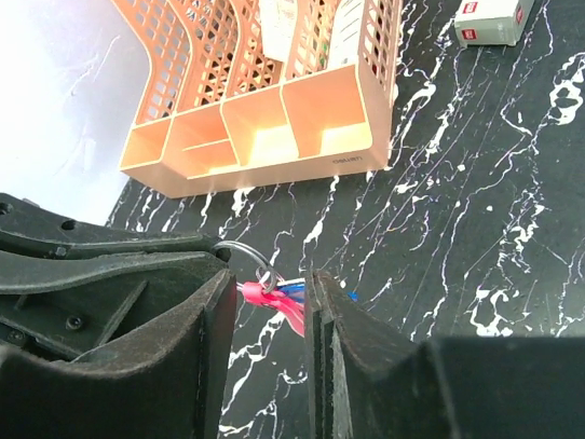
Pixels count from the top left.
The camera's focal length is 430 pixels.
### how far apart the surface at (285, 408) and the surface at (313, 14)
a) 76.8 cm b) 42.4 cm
b)

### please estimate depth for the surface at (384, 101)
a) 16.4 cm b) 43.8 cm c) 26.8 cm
b)

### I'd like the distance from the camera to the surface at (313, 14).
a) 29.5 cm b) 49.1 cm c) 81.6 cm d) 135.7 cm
b)

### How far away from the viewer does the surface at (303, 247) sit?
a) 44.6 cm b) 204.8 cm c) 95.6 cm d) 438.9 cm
a)

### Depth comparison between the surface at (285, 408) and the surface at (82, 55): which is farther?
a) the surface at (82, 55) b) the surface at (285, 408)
a)

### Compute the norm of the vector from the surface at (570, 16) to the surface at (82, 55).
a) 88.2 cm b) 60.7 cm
b)

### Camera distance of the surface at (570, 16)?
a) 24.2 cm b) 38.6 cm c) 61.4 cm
b)

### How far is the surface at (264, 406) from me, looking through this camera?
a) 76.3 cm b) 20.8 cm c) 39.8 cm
c)

